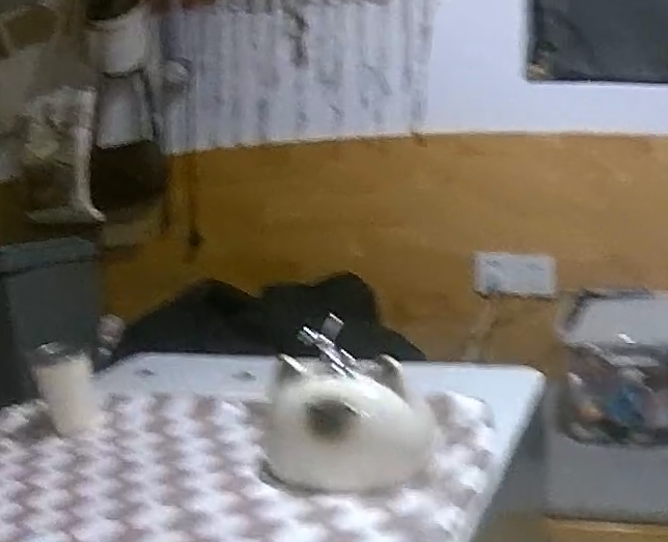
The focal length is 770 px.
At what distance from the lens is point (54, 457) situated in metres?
0.885

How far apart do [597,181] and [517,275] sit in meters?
0.270

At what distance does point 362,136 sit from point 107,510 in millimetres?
1196

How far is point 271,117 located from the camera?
1.839 metres

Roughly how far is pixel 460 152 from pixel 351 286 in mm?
375

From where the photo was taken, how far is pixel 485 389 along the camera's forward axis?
985 mm

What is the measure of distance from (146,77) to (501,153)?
3.052 ft

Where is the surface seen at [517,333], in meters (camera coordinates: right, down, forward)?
(0.403, 0.135, 1.670)

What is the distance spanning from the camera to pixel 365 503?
0.694 m

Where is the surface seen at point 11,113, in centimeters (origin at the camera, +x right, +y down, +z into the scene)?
(-95.0, -48.9, 209.7)

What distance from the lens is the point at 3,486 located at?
811 millimetres

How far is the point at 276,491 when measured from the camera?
0.736 m

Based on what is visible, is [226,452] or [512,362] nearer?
[226,452]

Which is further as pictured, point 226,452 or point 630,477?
point 630,477

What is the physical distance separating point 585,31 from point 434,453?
1.168 meters

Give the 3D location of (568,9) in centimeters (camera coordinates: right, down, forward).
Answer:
(48.2, -59.4, 158.7)

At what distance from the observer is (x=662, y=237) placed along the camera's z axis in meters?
1.522

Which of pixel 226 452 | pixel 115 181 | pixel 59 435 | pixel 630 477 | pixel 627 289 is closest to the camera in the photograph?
pixel 226 452

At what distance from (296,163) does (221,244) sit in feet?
0.920

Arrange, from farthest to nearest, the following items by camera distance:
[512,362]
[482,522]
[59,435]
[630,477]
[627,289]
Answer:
[512,362] → [627,289] → [630,477] → [59,435] → [482,522]

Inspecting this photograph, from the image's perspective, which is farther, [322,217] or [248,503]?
[322,217]

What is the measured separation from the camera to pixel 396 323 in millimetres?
1777

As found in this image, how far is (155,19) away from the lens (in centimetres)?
190.4
